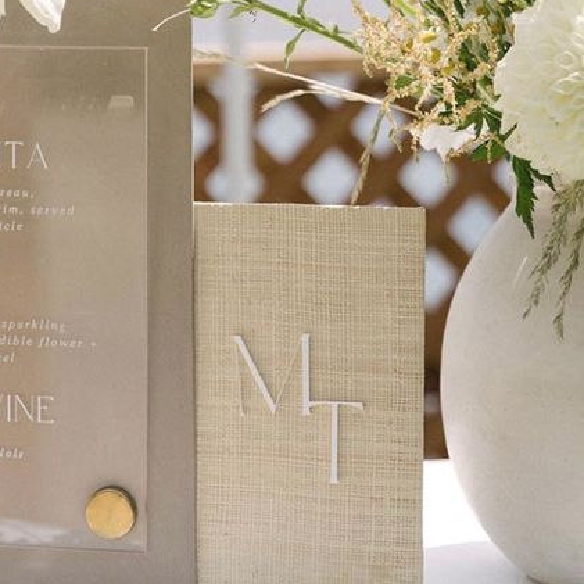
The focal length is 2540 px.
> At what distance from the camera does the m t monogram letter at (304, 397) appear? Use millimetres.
1258 millimetres
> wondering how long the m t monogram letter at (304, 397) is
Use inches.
3.4 inches
